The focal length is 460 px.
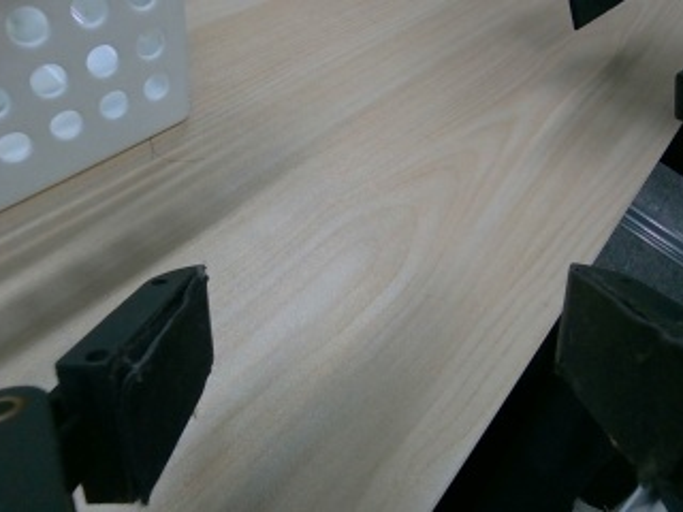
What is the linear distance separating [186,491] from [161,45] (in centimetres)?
12.4

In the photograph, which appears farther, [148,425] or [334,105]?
[334,105]

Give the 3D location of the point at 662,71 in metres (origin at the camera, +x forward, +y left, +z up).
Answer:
(0.260, -0.185, 0.106)

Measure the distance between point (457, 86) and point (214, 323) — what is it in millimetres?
159

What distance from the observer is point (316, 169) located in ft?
0.565

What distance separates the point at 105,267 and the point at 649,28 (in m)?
0.336

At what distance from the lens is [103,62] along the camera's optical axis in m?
0.128

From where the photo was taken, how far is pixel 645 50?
269 millimetres

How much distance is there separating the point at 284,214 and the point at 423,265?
50mm

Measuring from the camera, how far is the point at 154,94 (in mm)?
151

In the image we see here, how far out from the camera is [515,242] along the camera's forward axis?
171 mm

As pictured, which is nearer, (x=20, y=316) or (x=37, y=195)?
(x=20, y=316)

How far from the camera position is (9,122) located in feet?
0.394

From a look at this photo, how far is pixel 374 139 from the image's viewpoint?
18.6 centimetres

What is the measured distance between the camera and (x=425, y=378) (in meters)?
0.136

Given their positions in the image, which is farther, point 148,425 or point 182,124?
point 182,124

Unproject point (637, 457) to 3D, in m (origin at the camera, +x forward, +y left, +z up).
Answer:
(0.069, -0.045, -0.031)

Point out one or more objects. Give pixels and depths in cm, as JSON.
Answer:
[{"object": "basket", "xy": [35, 118], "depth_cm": 12.5}]
